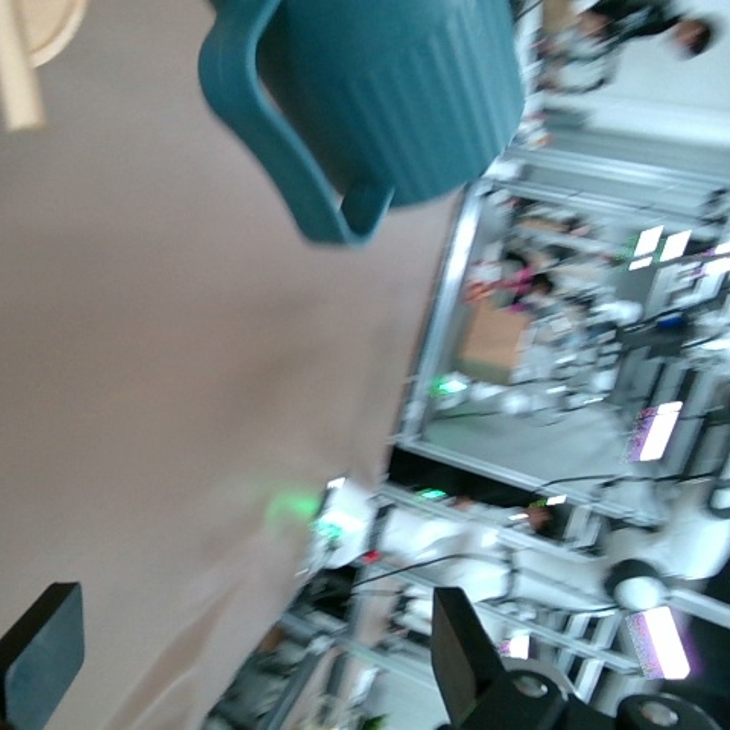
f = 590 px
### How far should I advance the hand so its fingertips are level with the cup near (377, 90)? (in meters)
0.023

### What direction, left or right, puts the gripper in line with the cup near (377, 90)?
right

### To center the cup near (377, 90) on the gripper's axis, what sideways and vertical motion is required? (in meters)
0.034 to the right; 0.145 up

